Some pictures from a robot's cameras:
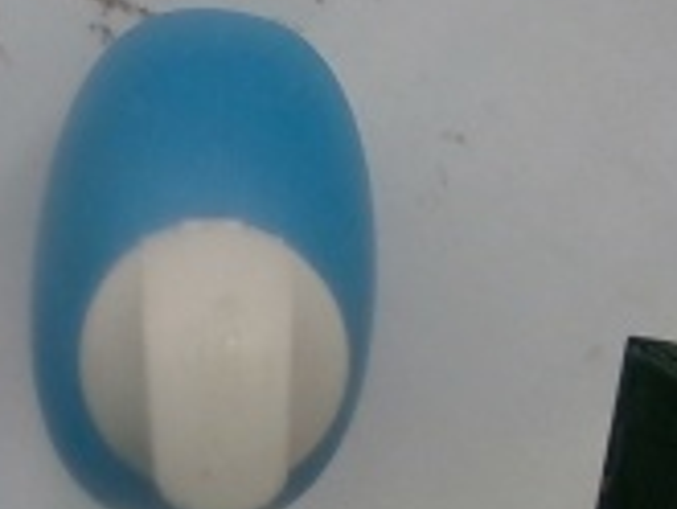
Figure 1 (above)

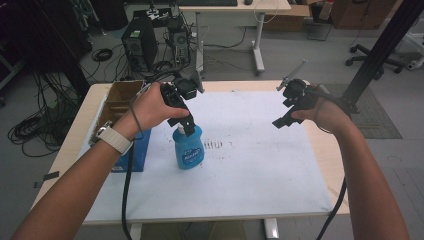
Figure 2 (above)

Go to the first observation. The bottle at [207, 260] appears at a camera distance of four inches.
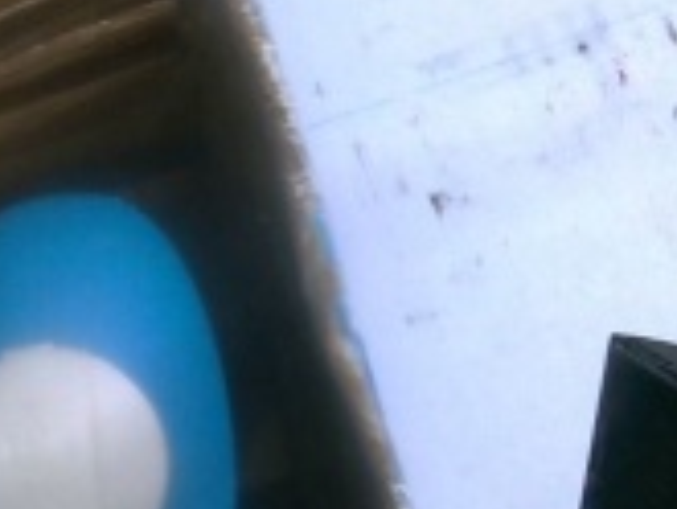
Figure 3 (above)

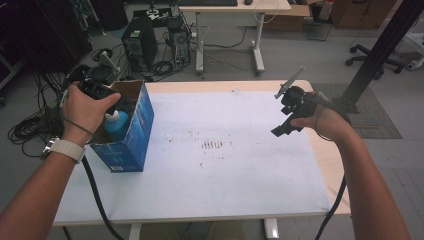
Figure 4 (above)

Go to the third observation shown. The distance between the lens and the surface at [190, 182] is eleven inches.
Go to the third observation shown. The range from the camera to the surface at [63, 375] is five inches.
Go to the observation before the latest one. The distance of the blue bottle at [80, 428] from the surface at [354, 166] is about nine inches.
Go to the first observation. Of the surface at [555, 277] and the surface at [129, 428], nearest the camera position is the surface at [129, 428].
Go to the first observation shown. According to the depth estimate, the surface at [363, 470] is twelve inches from the camera.
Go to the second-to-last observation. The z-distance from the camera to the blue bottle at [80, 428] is four inches.
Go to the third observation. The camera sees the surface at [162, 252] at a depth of six inches.
